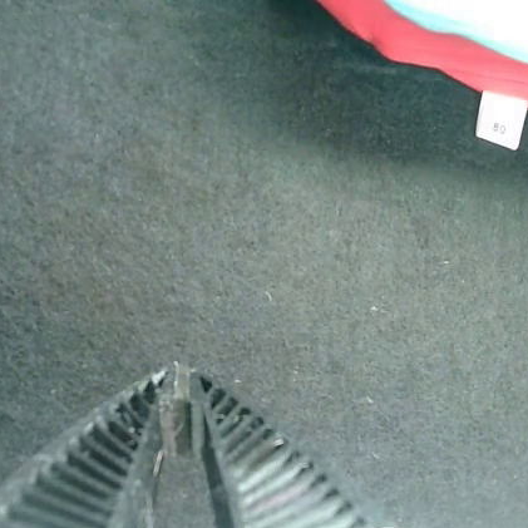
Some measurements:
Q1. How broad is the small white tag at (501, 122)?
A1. 16 millimeters

